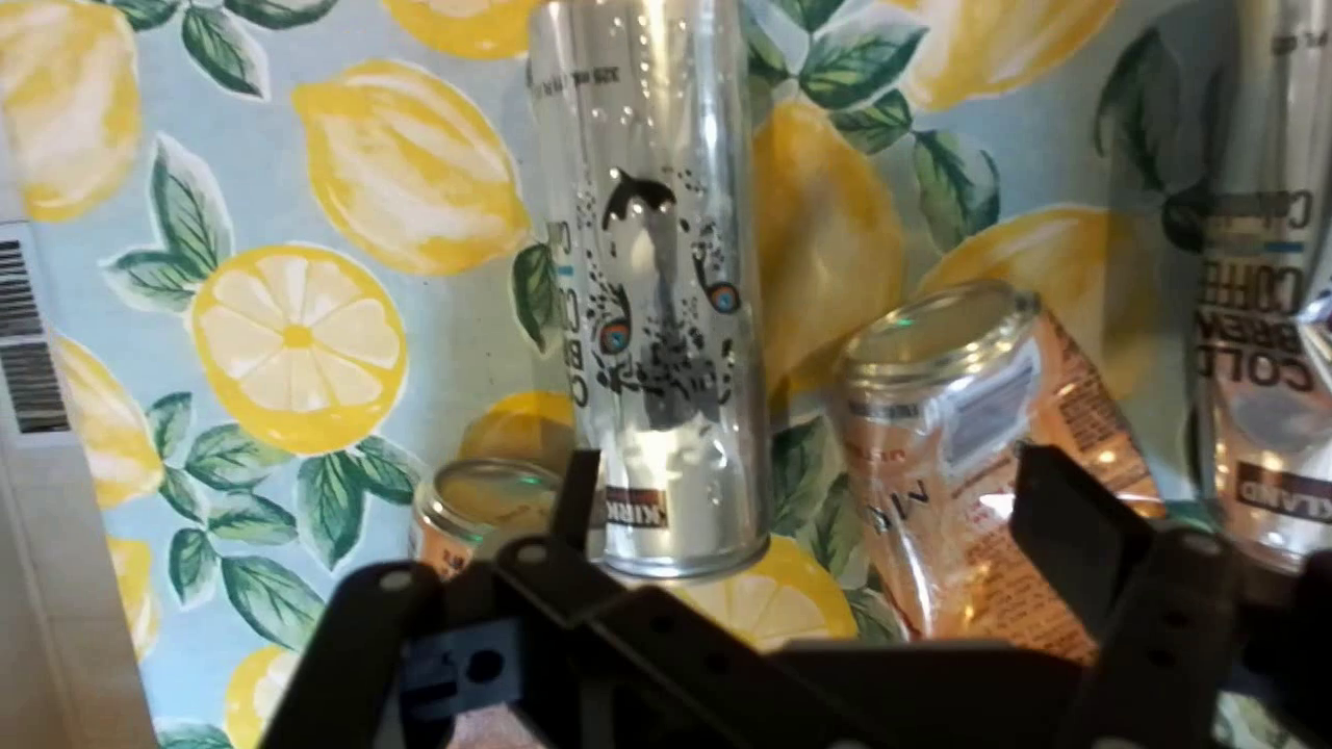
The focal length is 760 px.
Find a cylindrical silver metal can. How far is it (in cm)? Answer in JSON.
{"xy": [636, 69], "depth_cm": 18.4}
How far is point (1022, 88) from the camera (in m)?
0.218
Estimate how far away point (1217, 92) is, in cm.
21.2
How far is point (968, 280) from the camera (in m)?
0.232
